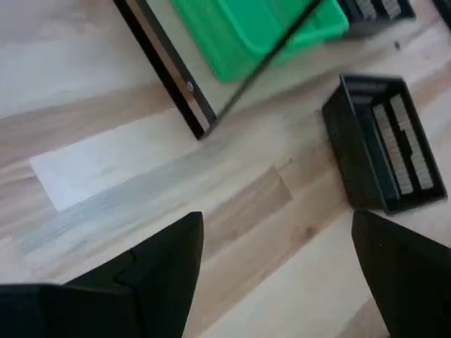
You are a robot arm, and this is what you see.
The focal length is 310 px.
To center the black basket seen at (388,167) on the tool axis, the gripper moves 17.0 centimeters to the right and 7.5 centimeters down.
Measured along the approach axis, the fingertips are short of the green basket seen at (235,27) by 11.8 centimeters.
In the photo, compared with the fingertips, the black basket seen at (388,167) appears higher.
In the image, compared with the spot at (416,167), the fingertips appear lower.
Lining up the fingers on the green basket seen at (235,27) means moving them 2.0 centimeters to the left and 7.6 centimeters up.
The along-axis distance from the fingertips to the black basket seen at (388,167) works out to 28.0 centimeters.
